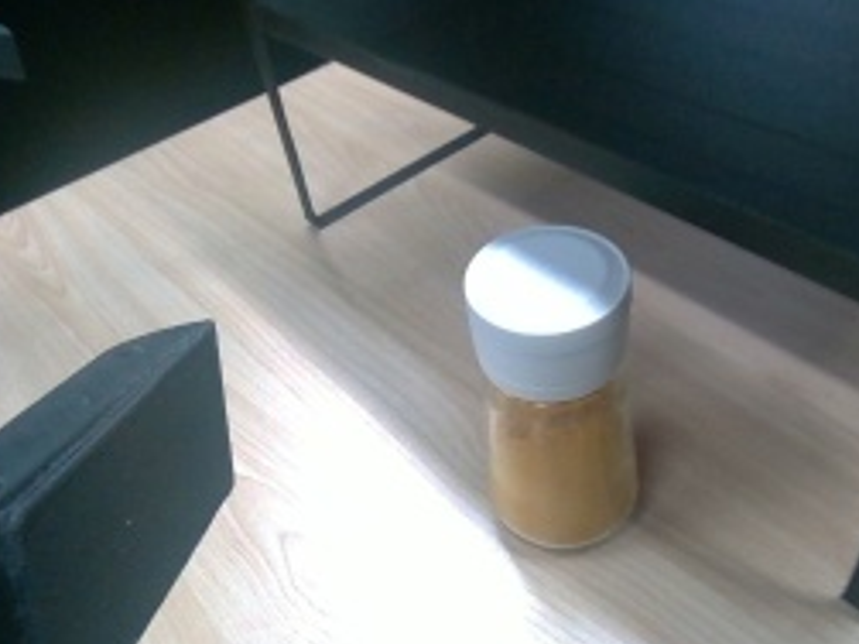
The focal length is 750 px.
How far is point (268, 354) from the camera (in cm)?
49.6
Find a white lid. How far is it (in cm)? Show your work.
Location: (549, 275)
Endpoints: (547, 227), (547, 399)
Size in pixels = 399 − 227 = 172 px
Real size ≈ 7.1 cm
Depth = focal length × real size ÷ size in pixels = 750 × 7.1 ÷ 172 = 31.0 cm
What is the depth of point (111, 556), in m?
0.07
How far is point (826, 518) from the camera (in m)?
0.37
